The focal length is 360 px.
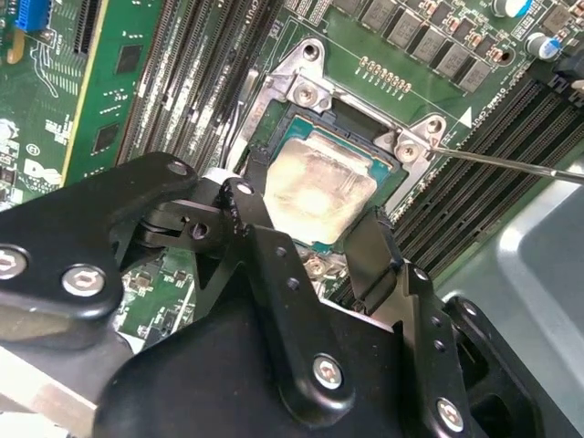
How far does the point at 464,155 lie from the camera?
144 millimetres

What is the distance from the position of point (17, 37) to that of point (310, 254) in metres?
0.14

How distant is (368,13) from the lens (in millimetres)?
118

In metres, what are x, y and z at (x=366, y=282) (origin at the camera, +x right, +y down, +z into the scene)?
(0.027, 0.023, 0.129)

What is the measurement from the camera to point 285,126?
13.9 centimetres

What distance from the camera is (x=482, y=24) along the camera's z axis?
0.395 feet

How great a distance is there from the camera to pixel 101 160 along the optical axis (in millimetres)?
134

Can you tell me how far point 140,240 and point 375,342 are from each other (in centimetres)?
6.5

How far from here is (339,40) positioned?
0.12m

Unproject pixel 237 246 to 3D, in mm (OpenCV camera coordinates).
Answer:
(-14, 8, 94)

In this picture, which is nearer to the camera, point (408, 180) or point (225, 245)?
point (225, 245)

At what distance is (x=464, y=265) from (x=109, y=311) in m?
0.17

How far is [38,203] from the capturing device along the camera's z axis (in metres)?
0.07

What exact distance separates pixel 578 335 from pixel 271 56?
14.7 centimetres

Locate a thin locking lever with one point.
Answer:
(511, 164)

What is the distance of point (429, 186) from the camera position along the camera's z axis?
15.7 centimetres

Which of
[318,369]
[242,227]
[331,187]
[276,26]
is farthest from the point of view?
[331,187]

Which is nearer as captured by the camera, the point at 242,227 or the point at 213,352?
the point at 213,352
